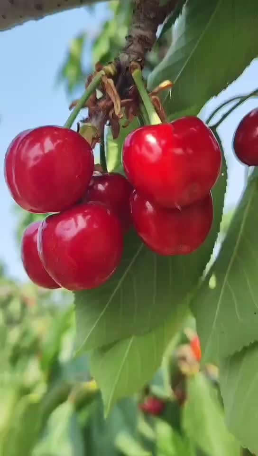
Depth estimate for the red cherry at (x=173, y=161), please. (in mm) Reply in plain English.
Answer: 210 mm, roughly.
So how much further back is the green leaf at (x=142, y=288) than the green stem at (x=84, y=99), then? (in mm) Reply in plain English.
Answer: About 46 mm.
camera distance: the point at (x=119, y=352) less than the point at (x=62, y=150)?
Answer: no
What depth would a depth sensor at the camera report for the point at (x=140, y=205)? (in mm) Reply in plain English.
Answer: The camera is 225 mm from the point at (x=140, y=205).
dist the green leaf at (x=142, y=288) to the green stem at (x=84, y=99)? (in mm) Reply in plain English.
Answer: Just about 74 mm.
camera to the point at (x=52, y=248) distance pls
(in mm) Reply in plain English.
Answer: The point at (x=52, y=248) sits about 223 mm away.
